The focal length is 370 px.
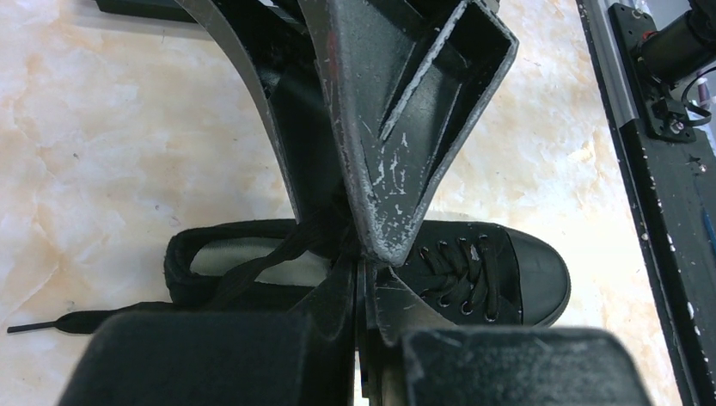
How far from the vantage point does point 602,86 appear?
42.2 cm

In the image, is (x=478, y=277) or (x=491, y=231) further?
(x=491, y=231)

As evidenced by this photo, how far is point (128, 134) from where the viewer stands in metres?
0.234

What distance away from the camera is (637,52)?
17.28 inches

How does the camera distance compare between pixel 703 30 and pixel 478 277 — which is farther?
pixel 703 30

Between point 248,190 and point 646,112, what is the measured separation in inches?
17.52

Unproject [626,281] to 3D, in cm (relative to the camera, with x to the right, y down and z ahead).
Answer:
(24.1, 7.1, 32.6)

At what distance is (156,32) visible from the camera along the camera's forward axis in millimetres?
265

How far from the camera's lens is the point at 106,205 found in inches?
8.51

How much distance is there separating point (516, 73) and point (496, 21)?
1.002ft

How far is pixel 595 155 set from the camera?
0.374 metres

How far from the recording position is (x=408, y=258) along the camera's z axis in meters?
0.207

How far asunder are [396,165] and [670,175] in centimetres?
44.0

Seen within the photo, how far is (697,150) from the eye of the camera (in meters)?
0.422

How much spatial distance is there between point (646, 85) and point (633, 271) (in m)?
0.241

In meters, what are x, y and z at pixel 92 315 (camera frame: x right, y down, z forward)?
(-0.137, 0.058, 0.192)

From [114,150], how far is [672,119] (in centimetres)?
55.1

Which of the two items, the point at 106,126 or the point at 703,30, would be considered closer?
the point at 106,126

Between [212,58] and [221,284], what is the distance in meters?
0.184

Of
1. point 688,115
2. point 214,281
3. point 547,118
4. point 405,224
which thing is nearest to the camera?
point 405,224

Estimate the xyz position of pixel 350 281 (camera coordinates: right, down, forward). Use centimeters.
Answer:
(-0.2, 2.3, 10.8)

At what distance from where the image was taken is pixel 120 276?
206 millimetres

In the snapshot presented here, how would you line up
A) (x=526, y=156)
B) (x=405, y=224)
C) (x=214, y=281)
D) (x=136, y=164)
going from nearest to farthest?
(x=405, y=224) < (x=214, y=281) < (x=136, y=164) < (x=526, y=156)
